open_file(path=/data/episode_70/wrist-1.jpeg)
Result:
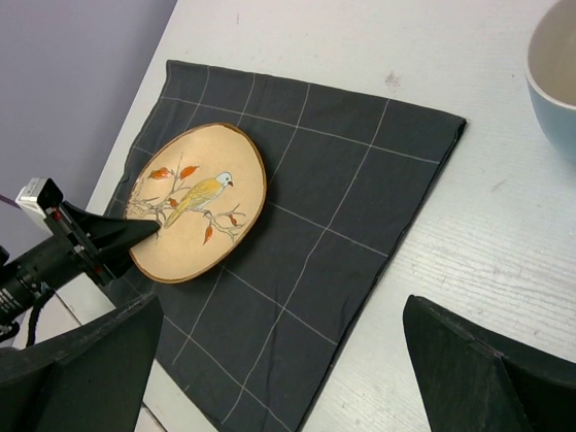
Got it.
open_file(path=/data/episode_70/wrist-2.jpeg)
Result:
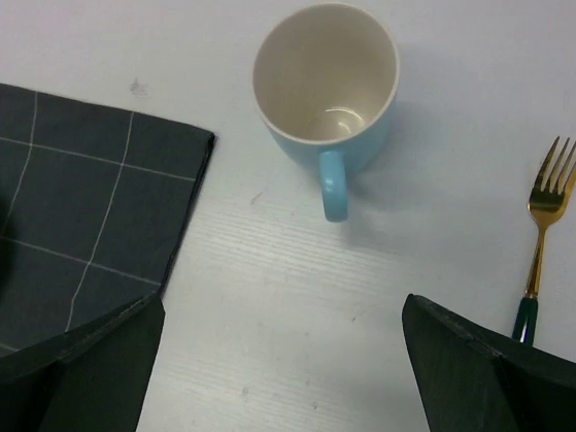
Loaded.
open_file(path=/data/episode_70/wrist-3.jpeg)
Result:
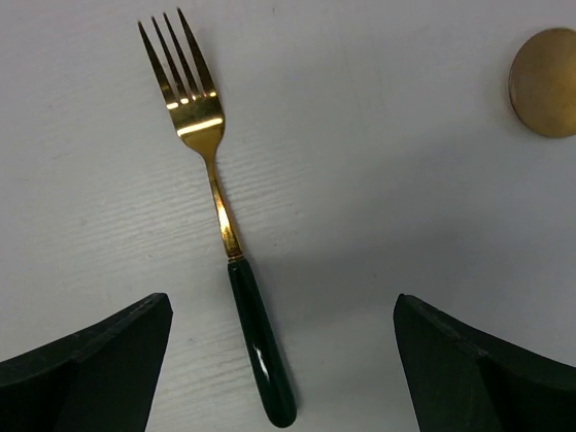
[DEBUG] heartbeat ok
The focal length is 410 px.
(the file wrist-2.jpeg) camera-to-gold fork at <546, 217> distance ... 273 mm
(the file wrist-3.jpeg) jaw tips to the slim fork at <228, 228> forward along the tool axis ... 46 mm
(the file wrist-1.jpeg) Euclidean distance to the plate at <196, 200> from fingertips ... 363 mm
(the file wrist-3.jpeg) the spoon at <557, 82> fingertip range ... 144 mm
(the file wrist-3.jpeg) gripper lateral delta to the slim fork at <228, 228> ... 24 mm left
